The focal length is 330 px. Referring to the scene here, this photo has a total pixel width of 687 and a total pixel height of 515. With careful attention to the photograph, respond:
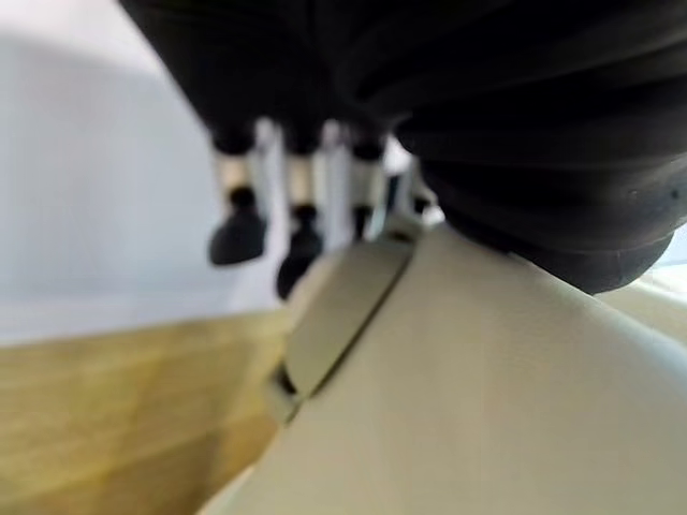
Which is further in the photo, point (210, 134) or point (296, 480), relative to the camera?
point (210, 134)

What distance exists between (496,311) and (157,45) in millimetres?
90

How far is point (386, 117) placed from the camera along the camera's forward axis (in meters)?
0.069

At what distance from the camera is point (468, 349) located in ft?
0.211

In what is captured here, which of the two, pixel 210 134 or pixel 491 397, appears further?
pixel 210 134

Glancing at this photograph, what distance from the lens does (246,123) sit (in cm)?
9.4

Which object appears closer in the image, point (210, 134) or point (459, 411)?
point (459, 411)

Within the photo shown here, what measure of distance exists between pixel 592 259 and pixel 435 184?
37 mm

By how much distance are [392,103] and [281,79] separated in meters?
0.032

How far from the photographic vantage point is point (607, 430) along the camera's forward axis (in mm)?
53

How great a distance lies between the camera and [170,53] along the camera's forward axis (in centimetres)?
7.3

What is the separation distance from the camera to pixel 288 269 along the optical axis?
0.133 metres

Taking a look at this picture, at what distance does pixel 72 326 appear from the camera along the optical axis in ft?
0.597

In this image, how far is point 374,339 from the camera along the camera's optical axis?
7.2 cm

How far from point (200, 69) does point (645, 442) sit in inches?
4.37

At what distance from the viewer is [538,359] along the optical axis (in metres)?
0.060

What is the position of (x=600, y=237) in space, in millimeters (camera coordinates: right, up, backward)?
(46, 7, -63)

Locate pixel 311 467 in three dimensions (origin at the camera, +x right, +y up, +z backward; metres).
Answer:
(-0.008, -0.040, -0.070)

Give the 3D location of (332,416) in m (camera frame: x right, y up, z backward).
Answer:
(-0.004, -0.030, -0.071)

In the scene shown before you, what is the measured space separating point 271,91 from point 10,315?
0.586 feet

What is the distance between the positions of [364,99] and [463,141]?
0.071 feet
